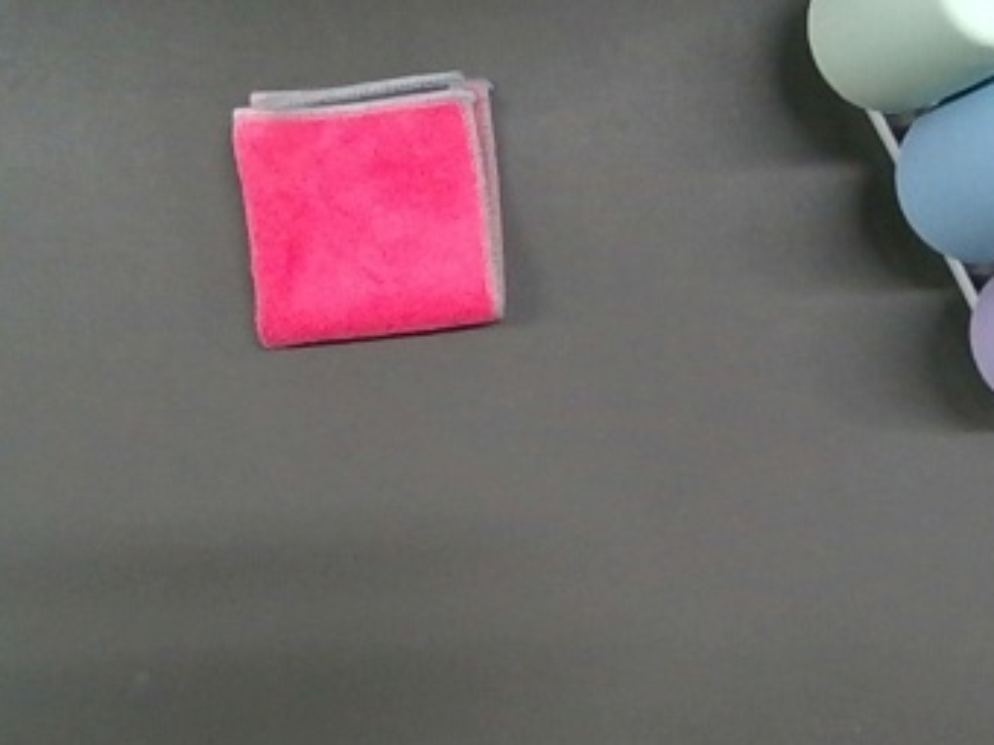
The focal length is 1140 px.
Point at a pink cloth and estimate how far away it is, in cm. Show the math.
Position in the image: (369, 179)
Endpoints: (246, 223), (496, 196)
Size in the image = √((496 − 246)² + (223 − 196)²) = 251 px
Actual size ≈ 12.1 cm
Distance from the camera = focal length × actual size ÷ size in the image = 1140 × 12.1 ÷ 251 = 55.0 cm
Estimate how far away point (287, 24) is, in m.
0.54
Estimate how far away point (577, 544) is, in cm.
58.4
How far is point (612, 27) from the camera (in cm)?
54.3
